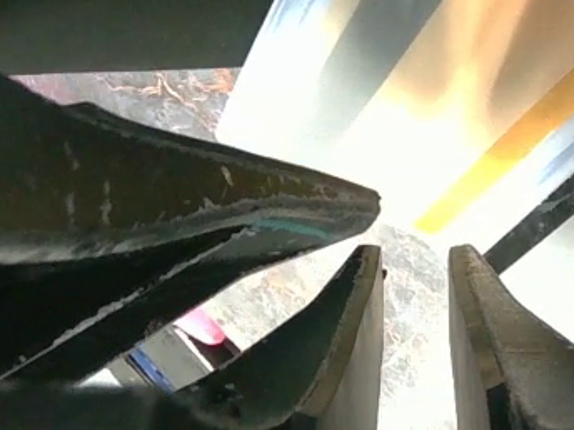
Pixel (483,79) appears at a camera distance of 138 mm.
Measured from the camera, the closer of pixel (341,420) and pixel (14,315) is pixel (341,420).
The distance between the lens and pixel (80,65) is 151 mm.
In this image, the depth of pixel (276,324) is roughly 304 mm.
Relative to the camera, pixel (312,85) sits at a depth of 157 mm.
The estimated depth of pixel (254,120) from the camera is 173 mm.
